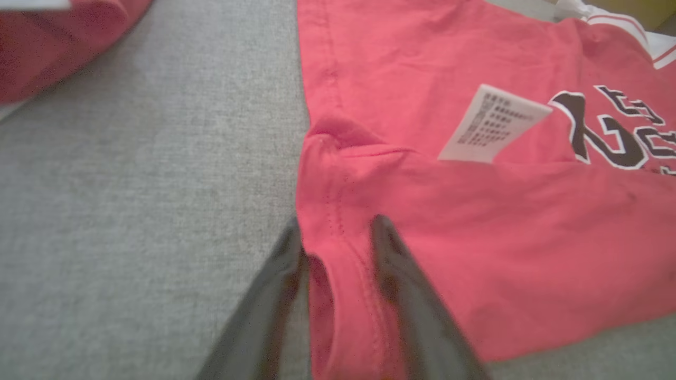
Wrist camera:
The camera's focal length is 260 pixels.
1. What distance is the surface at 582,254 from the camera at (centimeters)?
10.4
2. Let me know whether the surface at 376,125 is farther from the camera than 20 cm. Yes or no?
No
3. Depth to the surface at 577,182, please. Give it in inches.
4.5
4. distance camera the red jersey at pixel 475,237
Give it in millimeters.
104
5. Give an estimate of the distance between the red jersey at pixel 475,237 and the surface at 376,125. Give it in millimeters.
63
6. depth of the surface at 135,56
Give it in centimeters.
11.5
